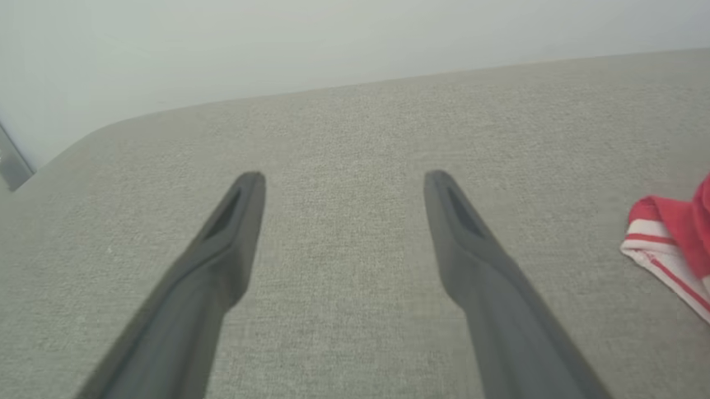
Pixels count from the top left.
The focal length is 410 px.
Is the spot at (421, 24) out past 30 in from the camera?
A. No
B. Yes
A. No
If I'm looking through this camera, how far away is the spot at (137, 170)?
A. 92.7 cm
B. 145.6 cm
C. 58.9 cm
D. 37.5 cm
D. 37.5 cm
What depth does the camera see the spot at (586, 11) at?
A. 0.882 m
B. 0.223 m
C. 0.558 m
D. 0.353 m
C. 0.558 m
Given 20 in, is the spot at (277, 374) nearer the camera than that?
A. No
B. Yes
B. Yes
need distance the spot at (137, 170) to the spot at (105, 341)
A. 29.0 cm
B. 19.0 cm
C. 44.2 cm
B. 19.0 cm
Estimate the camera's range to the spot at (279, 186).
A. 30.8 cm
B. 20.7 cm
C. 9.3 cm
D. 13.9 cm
A. 30.8 cm
